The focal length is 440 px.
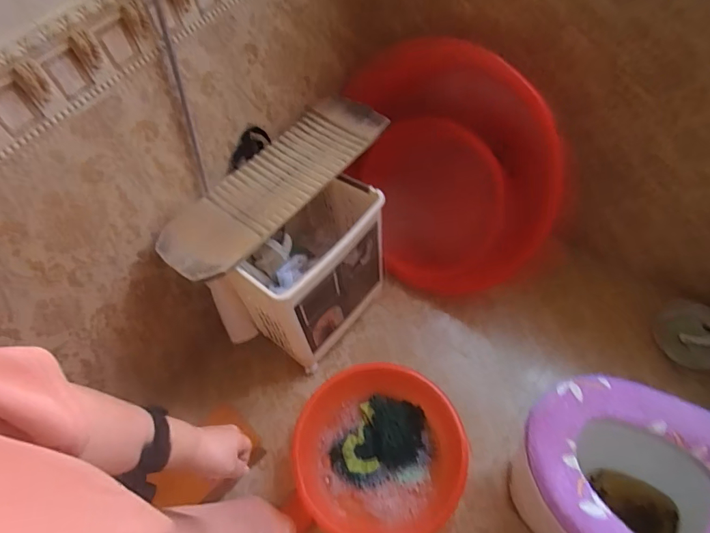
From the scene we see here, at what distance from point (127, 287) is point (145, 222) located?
0.556 ft

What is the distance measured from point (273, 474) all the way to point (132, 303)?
594 mm

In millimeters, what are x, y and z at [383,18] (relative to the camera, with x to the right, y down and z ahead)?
(81, -699, 1249)

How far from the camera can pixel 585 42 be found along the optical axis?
108.8 centimetres

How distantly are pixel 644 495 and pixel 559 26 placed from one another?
3.657ft

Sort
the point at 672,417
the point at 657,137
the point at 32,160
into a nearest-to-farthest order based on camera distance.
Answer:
the point at 32,160 → the point at 672,417 → the point at 657,137

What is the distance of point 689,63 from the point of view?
3.158ft

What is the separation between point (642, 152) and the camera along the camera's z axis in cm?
115.9

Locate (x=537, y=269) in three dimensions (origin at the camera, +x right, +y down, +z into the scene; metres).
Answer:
(0.591, 0.011, 1.405)

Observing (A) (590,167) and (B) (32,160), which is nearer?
(B) (32,160)

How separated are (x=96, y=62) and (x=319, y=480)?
1050 mm

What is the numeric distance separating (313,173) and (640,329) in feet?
3.552

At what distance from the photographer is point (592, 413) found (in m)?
0.836

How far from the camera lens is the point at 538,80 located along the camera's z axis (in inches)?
48.60

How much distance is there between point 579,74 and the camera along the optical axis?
1.144 meters

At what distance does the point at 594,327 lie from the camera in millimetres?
1322

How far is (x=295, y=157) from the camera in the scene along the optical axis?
3.712ft

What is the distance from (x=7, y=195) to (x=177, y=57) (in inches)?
15.57

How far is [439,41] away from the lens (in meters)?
1.263

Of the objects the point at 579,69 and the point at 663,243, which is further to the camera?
the point at 663,243

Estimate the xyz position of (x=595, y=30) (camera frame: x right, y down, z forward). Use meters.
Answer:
(0.579, -0.566, 1.054)

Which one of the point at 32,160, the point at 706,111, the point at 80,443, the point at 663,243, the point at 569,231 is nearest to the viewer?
the point at 80,443

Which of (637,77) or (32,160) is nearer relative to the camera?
(32,160)
